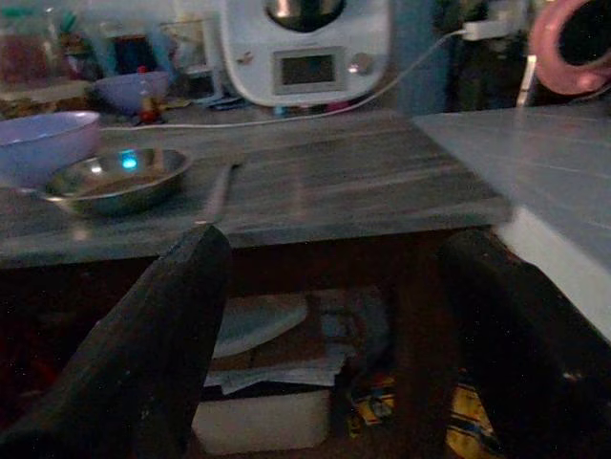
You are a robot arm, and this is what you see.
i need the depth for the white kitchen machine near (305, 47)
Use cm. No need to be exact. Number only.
66

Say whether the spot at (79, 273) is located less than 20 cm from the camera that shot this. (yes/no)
no

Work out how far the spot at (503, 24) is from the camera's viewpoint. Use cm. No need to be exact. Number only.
64

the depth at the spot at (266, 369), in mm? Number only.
745

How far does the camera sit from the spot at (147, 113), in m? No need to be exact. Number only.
0.70

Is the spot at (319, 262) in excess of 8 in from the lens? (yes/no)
yes

